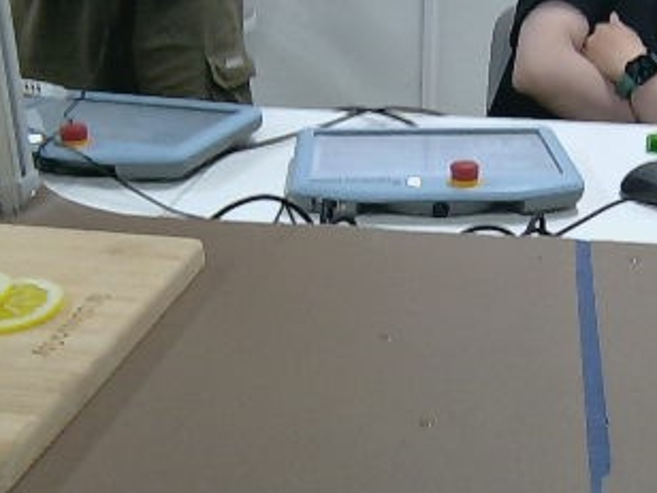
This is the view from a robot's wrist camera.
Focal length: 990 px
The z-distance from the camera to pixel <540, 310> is 550 mm.
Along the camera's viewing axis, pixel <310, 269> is 607 mm out.
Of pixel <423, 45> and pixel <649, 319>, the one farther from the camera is pixel <423, 45>.
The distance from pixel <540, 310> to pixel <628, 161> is 636 mm.
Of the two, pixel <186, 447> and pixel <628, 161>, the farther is pixel <628, 161>.
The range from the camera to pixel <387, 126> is 1223 mm.
